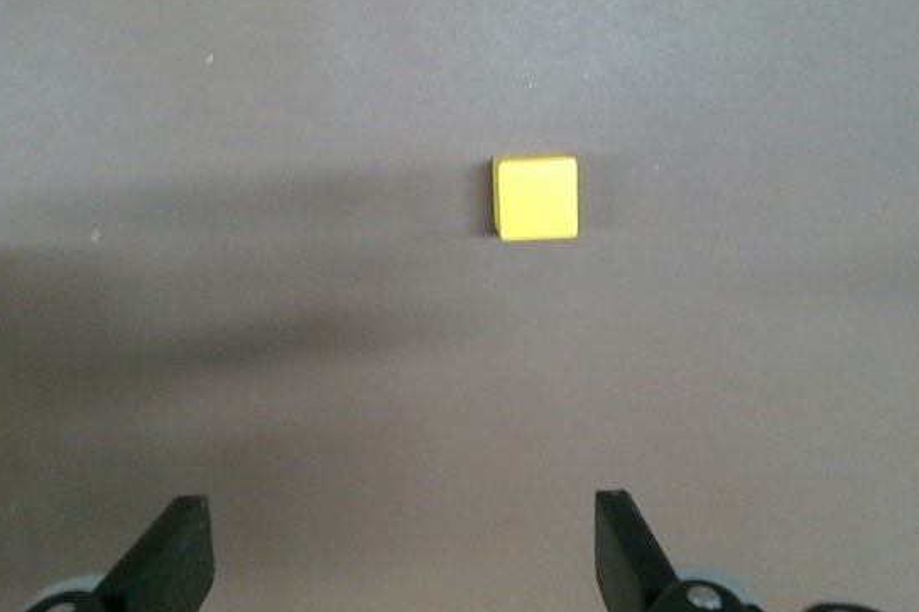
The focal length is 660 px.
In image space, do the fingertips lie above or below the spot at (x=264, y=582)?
The fingertips appear above the spot at (x=264, y=582) in the picture.
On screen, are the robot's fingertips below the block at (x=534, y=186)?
Yes.
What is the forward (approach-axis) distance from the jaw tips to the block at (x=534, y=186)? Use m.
The block at (x=534, y=186): 0.261 meters.
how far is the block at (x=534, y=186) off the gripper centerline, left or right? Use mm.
69 millimeters right or so.
